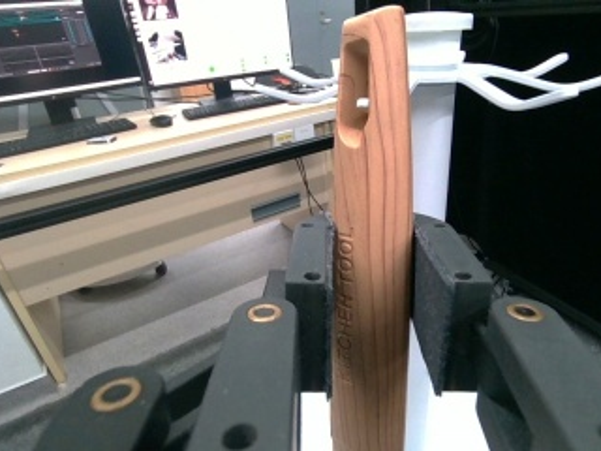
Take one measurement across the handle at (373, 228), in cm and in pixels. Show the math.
Physical size ~ 1.7 cm
Endpoints: (334, 228), (411, 228)
Size in the image = 411 - 334 = 77 px
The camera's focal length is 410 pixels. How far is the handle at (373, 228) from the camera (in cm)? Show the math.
Distance = focal length * physical size / size in the image = 410 * 1.7 / 77 = 9.1 cm
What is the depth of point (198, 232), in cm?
144.1
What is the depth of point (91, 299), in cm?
175.1
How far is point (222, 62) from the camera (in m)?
1.577
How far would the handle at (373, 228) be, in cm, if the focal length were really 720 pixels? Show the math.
Distance = focal length * physical size / size in the image = 720 * 1.7 / 77 = 15.9 cm
